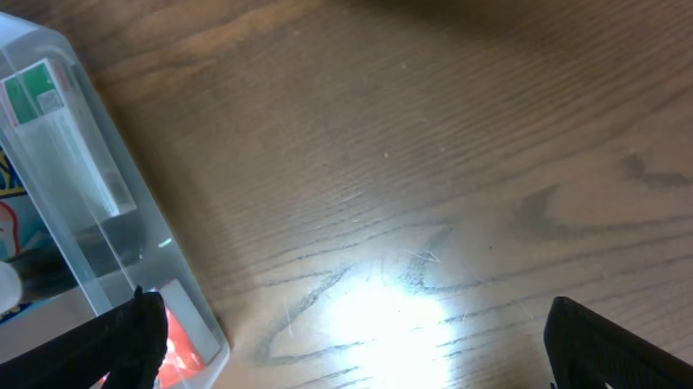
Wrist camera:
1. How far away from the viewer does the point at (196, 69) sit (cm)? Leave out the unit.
28.4
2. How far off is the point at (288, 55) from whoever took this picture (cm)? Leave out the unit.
27.3
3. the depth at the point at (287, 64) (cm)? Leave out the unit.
27.5
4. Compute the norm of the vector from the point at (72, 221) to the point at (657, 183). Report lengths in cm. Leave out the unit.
41.5
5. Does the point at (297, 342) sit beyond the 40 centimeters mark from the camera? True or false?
False
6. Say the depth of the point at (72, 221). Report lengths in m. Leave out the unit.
0.284
